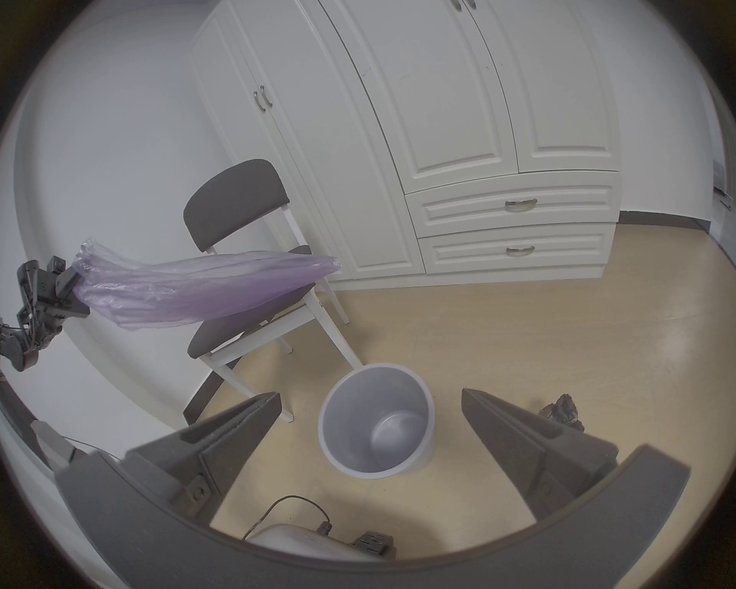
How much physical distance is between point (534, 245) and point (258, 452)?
4.161 ft

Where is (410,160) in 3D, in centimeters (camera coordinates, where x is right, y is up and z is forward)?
(14.2, 45.2, 58.3)

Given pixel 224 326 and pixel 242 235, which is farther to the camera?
pixel 242 235

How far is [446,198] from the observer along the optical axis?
0.622m

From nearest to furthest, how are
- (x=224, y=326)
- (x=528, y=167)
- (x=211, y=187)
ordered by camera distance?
(x=224, y=326) < (x=528, y=167) < (x=211, y=187)

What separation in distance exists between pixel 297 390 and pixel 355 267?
2.097ft

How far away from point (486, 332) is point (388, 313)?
424 millimetres

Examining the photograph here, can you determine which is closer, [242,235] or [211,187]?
[211,187]

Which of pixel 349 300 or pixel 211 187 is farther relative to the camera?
pixel 349 300

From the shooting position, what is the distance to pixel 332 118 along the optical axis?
0.555 meters

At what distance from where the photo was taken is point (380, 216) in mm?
774

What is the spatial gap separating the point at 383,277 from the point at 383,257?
0.129 metres

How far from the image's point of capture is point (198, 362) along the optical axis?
0.838 meters

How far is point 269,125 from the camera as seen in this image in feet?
2.051

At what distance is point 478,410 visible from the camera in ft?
0.246

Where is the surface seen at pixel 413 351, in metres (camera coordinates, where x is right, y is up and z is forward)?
(0.162, -0.202, 0.690)

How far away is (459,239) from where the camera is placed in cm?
70.8

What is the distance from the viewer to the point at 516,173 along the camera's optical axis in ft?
1.560

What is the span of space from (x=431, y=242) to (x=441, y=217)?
0.113 meters

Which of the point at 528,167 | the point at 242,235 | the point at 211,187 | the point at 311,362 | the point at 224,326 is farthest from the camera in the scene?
the point at 242,235

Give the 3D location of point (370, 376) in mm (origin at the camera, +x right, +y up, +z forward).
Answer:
(4, -183, 431)

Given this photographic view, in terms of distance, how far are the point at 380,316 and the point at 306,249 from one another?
1.461 feet

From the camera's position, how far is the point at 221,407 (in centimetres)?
77.9
